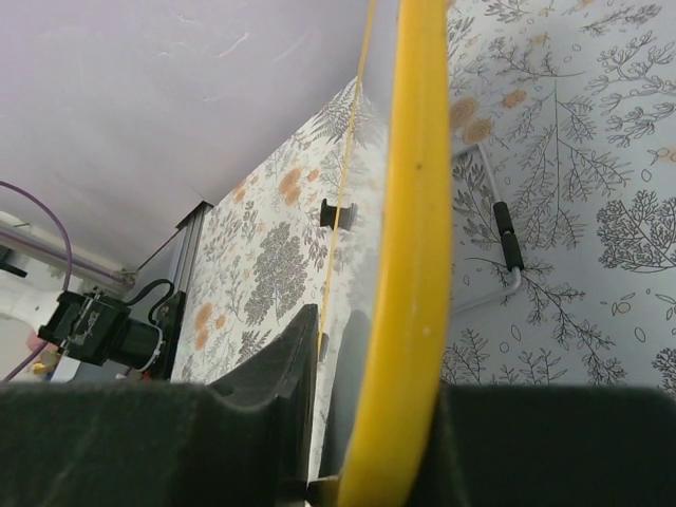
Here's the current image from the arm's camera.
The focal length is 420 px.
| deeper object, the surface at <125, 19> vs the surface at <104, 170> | The surface at <104, 170> |
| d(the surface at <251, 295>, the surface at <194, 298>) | 15.7 cm |
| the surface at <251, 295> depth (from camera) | 49.8 cm |
